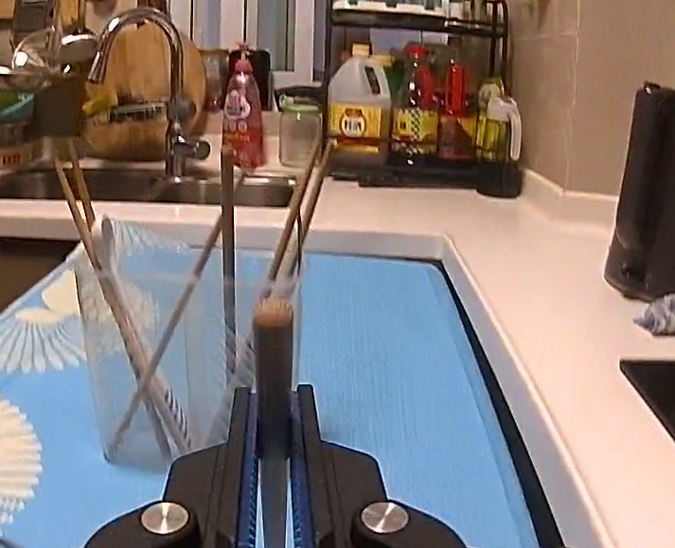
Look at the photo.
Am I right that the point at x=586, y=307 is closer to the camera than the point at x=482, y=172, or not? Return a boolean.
True
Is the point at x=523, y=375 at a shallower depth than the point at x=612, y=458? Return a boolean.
False
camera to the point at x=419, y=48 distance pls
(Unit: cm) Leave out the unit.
118.5
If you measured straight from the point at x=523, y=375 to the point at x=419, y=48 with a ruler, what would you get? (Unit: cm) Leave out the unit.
92.8
